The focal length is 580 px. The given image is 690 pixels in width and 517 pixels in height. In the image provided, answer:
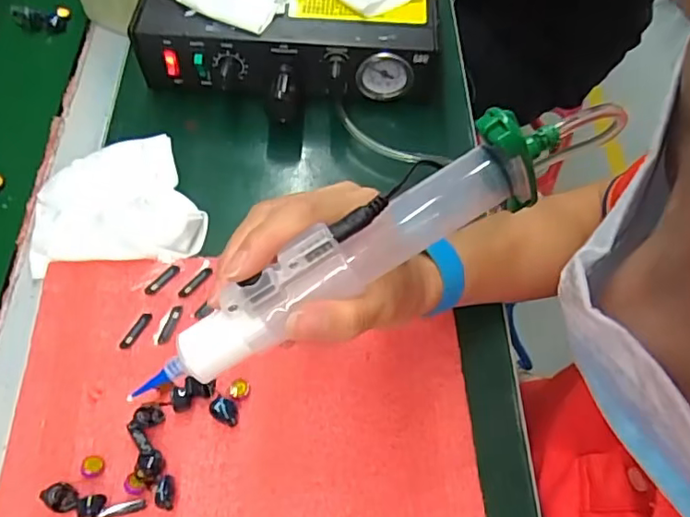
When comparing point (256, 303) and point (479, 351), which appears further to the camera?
point (479, 351)

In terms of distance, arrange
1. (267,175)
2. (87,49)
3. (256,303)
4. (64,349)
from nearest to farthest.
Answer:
1. (256,303)
2. (64,349)
3. (267,175)
4. (87,49)

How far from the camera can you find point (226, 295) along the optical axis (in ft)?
0.765

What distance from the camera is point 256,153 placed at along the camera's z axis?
455mm

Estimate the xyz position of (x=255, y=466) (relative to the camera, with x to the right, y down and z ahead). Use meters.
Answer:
(-0.051, 0.118, 0.326)

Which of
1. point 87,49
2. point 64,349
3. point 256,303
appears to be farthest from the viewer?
point 87,49

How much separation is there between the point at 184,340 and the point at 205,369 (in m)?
0.016

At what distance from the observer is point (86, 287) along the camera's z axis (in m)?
0.378

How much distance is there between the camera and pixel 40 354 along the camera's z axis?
1.166 feet

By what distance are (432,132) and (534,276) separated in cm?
17.8

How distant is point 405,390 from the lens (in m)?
0.351

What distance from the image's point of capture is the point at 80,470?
1.041 ft

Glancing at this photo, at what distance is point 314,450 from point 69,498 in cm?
13.3

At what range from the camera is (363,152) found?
461 mm

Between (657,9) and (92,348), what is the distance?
869mm

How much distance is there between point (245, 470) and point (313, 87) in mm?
290

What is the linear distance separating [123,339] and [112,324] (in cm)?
1.5

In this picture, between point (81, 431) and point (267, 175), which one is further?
point (267, 175)

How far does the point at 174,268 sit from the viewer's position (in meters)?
0.384

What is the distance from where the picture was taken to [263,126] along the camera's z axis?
1.512 ft

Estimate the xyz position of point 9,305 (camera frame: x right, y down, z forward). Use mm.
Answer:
(-223, 31, 383)

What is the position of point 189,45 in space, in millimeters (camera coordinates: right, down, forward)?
(-118, -162, 437)

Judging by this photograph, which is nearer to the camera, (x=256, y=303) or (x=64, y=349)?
(x=256, y=303)
